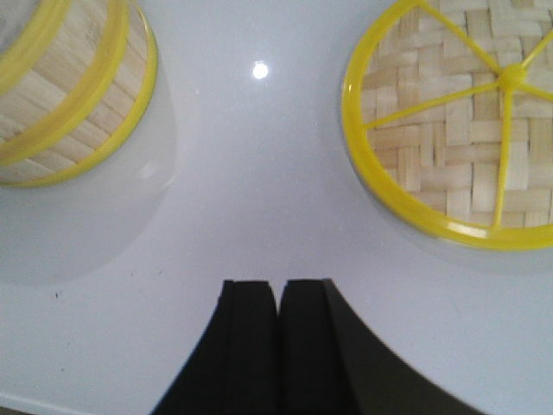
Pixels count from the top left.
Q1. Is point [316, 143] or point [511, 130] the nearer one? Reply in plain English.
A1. point [511, 130]

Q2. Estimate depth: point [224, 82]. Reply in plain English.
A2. It's about 37 centimetres away.

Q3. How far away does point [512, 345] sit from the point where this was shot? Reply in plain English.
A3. It's about 29 centimetres away.

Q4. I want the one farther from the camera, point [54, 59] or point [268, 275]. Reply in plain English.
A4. Point [268, 275], it's more distant.

